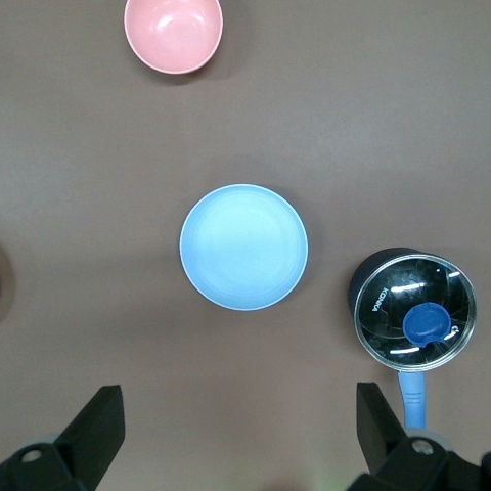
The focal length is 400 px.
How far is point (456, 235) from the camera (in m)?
0.625
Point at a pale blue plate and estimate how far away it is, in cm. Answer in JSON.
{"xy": [244, 250], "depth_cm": 64.1}
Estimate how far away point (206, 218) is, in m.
0.626
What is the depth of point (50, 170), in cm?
63.2
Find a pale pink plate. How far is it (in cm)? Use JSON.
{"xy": [174, 35], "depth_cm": 58.8}
